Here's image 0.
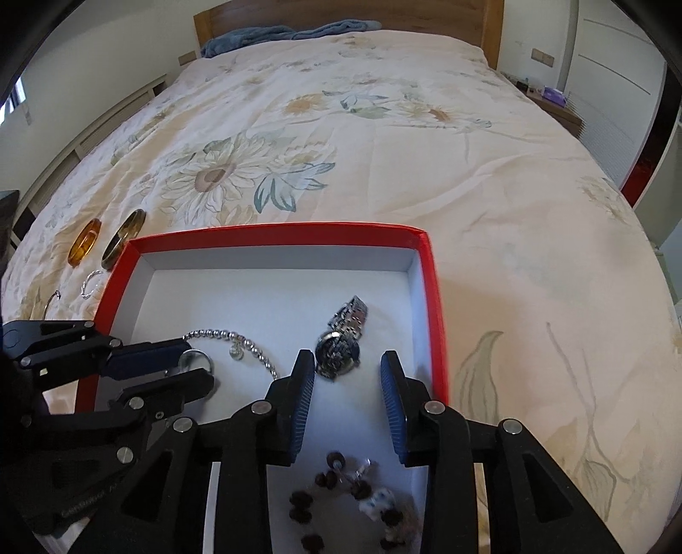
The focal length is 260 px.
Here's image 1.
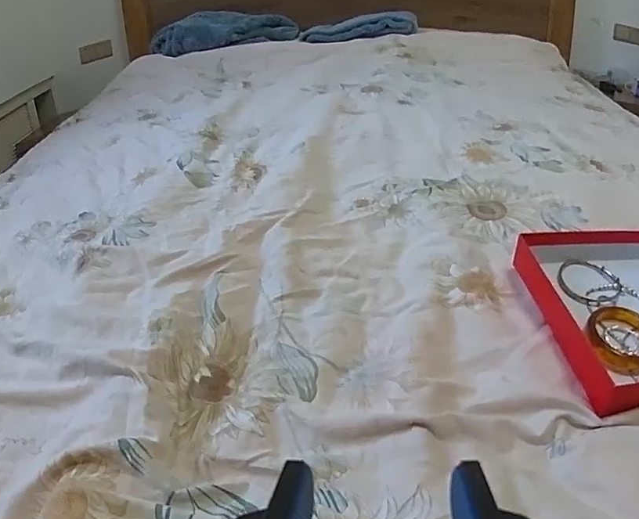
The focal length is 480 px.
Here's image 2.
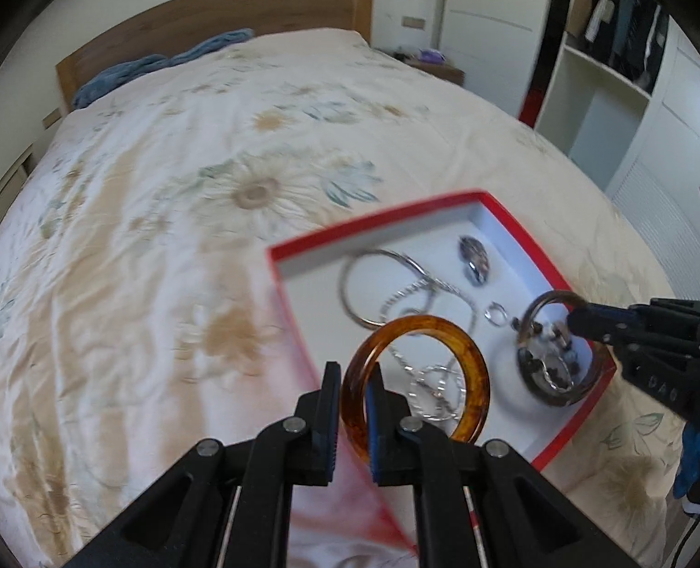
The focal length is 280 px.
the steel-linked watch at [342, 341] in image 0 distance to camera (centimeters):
13.4
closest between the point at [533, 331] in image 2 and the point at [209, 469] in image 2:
point at [209, 469] in image 2
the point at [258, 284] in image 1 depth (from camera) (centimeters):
48.8
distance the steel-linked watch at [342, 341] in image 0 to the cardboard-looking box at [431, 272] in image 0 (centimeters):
5.6
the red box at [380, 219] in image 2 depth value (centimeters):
21.1
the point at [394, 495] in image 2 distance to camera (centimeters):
13.3
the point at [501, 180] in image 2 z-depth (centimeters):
29.9
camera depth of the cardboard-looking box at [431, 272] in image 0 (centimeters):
12.0
